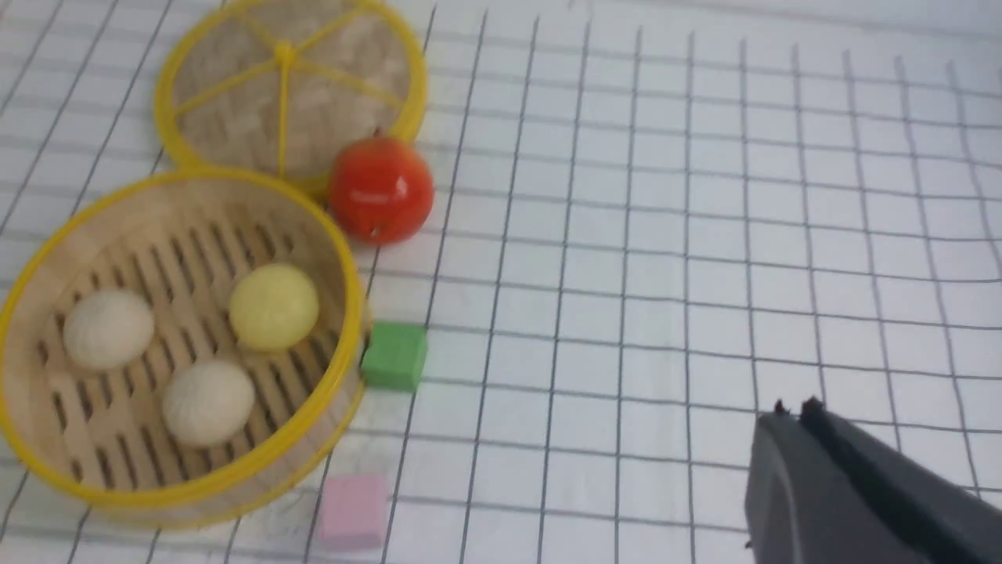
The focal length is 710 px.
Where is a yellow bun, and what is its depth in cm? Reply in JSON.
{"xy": [272, 300], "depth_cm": 46.4}
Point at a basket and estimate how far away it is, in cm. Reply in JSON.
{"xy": [200, 224], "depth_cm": 52.9}
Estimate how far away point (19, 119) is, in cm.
60.9
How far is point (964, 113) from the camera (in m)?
0.626
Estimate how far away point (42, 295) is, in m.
0.473
